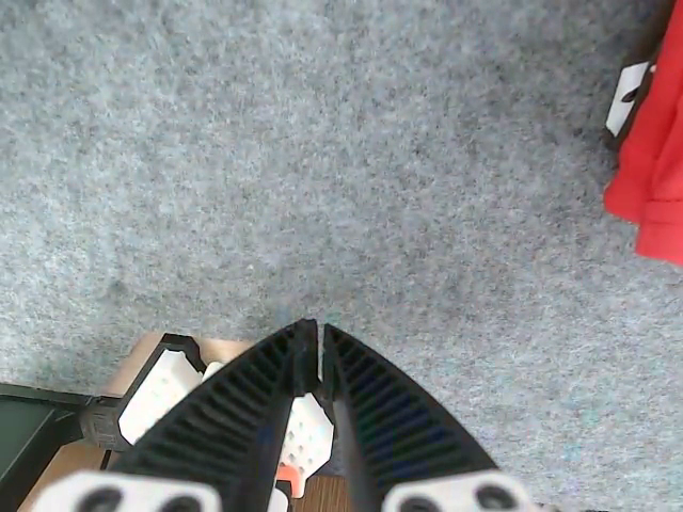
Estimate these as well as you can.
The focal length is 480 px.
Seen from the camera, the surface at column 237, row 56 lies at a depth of 16.9 cm.
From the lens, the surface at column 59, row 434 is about 26.3 cm away.
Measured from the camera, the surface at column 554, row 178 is 18.2 cm away.
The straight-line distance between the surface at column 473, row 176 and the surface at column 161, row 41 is 12.2 cm.
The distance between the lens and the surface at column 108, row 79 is 17.6 cm.
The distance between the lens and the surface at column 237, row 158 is 18.8 cm.
